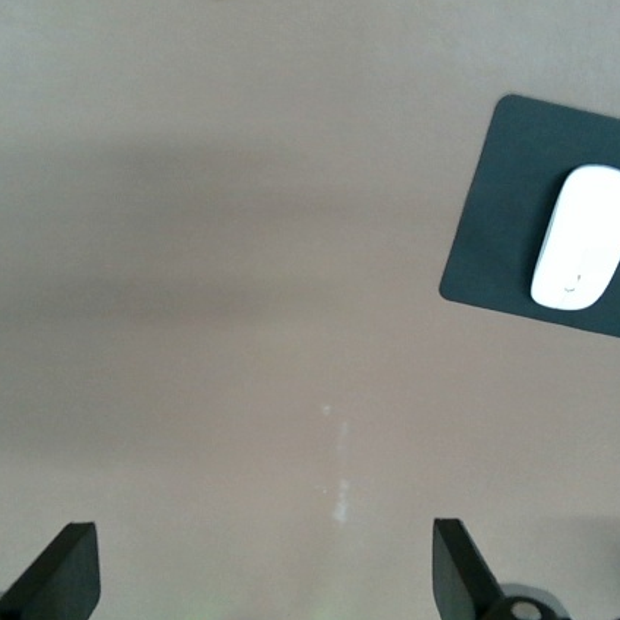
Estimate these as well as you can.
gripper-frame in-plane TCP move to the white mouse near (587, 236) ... Right: 8.6 inches and up: 3.9 inches.
